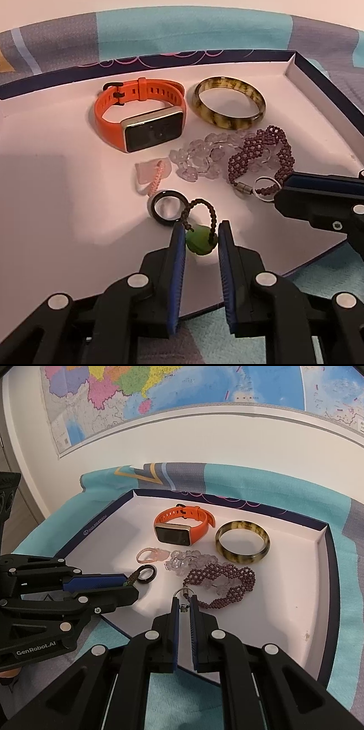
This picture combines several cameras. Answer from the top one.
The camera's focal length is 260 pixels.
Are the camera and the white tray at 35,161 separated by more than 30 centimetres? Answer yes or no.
No
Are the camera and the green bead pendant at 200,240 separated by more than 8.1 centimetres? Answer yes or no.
Yes
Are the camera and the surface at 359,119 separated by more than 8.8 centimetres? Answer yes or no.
Yes
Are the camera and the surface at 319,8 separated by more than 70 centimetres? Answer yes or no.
No
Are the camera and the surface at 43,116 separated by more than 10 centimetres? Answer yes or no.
Yes
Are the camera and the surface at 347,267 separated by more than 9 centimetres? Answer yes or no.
Yes
